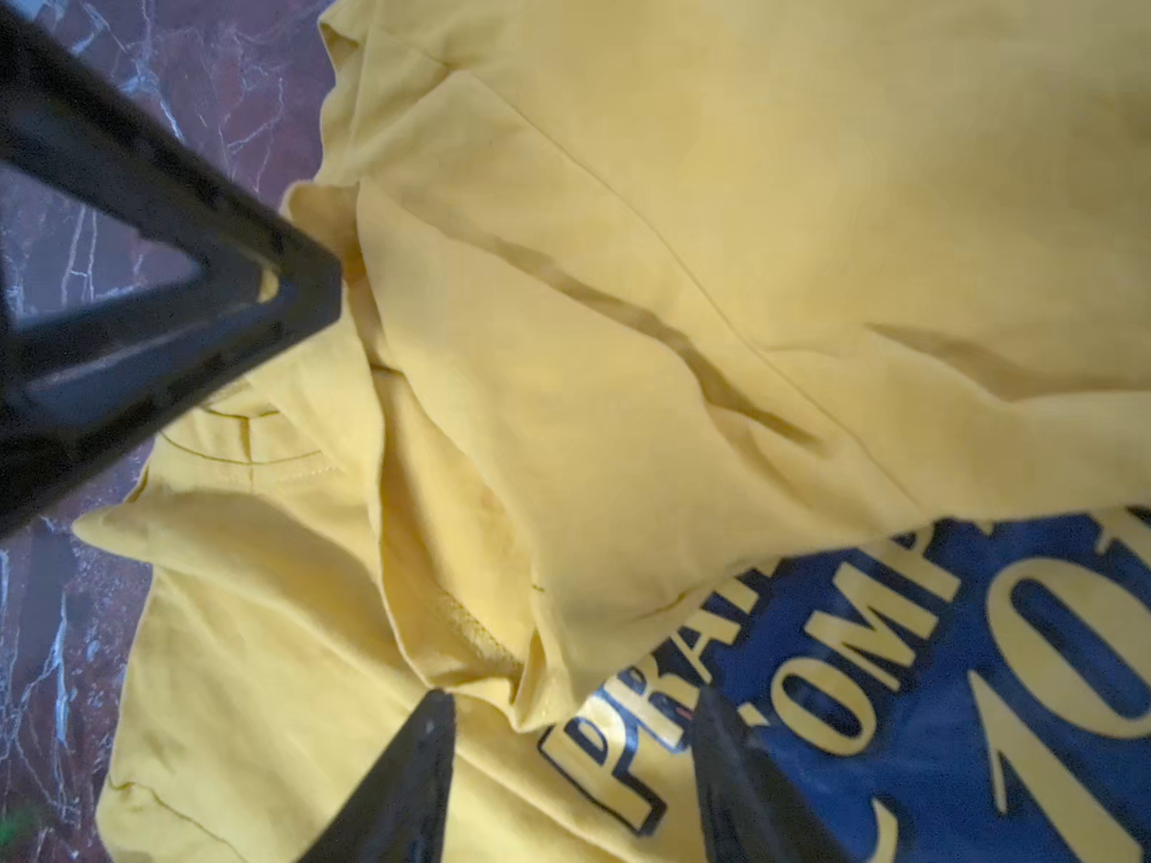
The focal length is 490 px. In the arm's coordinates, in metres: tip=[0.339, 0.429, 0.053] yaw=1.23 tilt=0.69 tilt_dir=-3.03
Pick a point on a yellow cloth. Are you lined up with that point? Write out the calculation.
Yellow cloth: at (789, 277)
Where the gripper would land if lowered vertically: (587, 684)
Offset right in the image ≈ 0.048 m
Offset up in the image ≈ 0.088 m
Image right, in the arm's axes = (cos(yaw), sin(yaw)) = (cos(1.23), sin(1.23)) = (0.334, 0.942)
Image up, in the arm's axes = (-sin(yaw), cos(yaw)) = (-0.942, 0.334)
Move = offset right · image right + offset up · image up = 0.048 · (0.334, 0.942) + 0.088 · (-0.942, 0.334) = (-0.067, 0.075) m
Target = tip + move = (0.339, 0.429) + (-0.067, 0.075) = (0.272, 0.504) m
Distance to move = √((-0.067)² + 0.075²) = 0.101 m
Lined up (within 0.02 m)? 0.101 ≥ 0.02, so no
